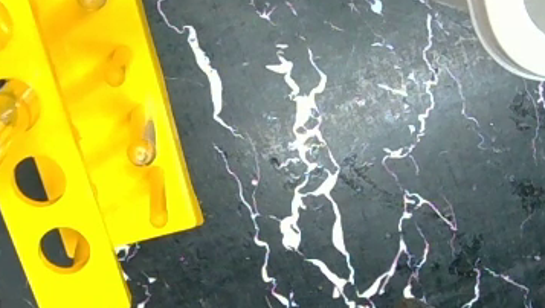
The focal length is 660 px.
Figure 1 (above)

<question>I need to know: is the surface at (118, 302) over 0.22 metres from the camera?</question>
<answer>Yes</answer>
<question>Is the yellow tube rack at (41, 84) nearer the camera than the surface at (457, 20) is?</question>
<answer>Yes</answer>
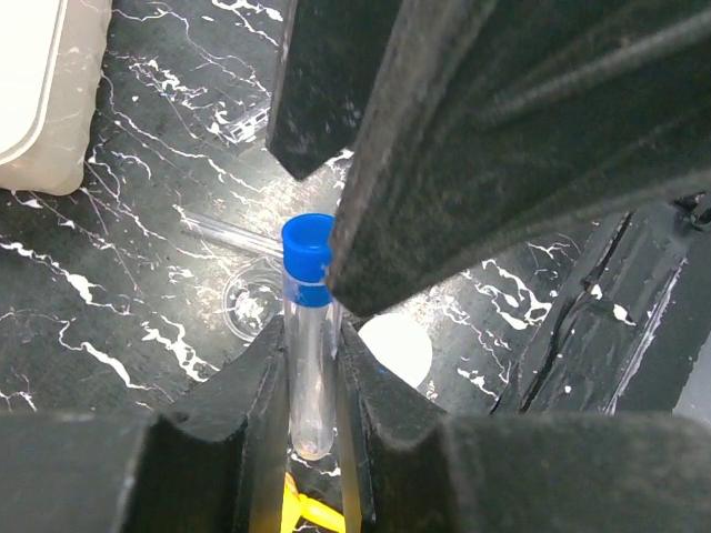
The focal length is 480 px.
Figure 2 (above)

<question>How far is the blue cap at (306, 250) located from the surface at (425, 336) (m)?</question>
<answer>0.322 metres</answer>
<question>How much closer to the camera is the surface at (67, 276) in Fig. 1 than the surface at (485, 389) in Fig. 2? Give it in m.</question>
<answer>0.157 metres</answer>
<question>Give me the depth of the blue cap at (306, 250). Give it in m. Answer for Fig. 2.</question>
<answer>0.090 metres</answer>
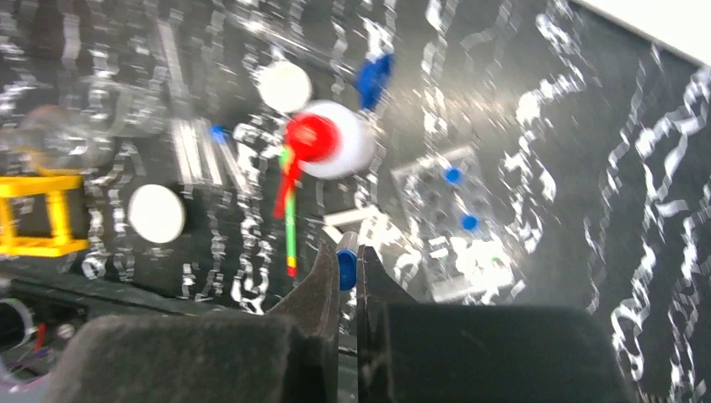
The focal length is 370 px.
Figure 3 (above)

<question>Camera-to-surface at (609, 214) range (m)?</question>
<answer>0.341 metres</answer>
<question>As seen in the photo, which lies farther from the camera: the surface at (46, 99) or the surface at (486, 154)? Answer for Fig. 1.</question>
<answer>The surface at (486, 154)</answer>
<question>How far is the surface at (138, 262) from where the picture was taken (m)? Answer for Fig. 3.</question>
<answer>0.445 metres</answer>
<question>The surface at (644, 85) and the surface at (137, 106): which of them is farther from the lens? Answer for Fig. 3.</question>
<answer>The surface at (137, 106)</answer>
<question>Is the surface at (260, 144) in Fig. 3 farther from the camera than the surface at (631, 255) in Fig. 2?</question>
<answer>No</answer>
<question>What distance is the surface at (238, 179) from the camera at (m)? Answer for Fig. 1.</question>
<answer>0.370 metres</answer>
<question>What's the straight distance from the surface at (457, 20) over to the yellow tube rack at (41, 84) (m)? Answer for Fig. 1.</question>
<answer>0.222 metres</answer>
